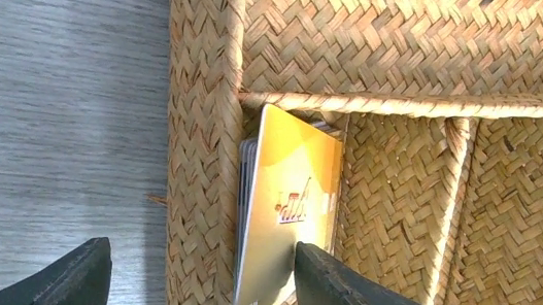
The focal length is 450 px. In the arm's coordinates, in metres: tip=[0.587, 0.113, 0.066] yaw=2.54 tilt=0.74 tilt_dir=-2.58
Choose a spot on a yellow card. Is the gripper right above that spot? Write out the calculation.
Yellow card: at (289, 210)
Where the gripper would land: (198, 245)
Error right in the picture ≈ 0.024 m
Error up in the picture ≈ 0.014 m
Picture right, in the arm's axes = (cos(yaw), sin(yaw)) = (cos(2.54), sin(2.54)) = (-0.824, 0.566)
Picture up, in the arm's axes = (-sin(yaw), cos(yaw)) = (-0.566, -0.824)
Move = error right × picture right + error up × picture up = 0.024 × (-0.824, 0.566) + 0.014 × (-0.566, -0.824) = (-0.028, 0.002) m
Target = tip + move = (0.587, 0.113) + (-0.028, 0.002) = (0.559, 0.115) m
Distance to move = √((-0.028)² + 0.002²) = 0.028 m
Lined up (within 0.02 m)? 0.028 ≥ 0.02, so no
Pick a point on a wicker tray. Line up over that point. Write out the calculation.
Wicker tray: at (457, 47)
Where the gripper would land: (198, 245)
Error right in the picture ≈ 0.122 m
Error up in the picture ≈ 0.071 m
Picture right, in the arm's axes = (cos(yaw), sin(yaw)) = (cos(2.54), sin(2.54)) = (-0.824, 0.566)
Picture up, in the arm's axes = (-sin(yaw), cos(yaw)) = (-0.566, -0.824)
Move = error right × picture right + error up × picture up = 0.122 × (-0.824, 0.566) + 0.071 × (-0.566, -0.824) = (-0.141, 0.011) m
Target = tip + move = (0.587, 0.113) + (-0.141, 0.011) = (0.446, 0.124) m
Distance to move = √((-0.141)² + 0.011²) = 0.141 m
Lined up before the move (within 0.02 m)? 0.141 ≥ 0.02, so no
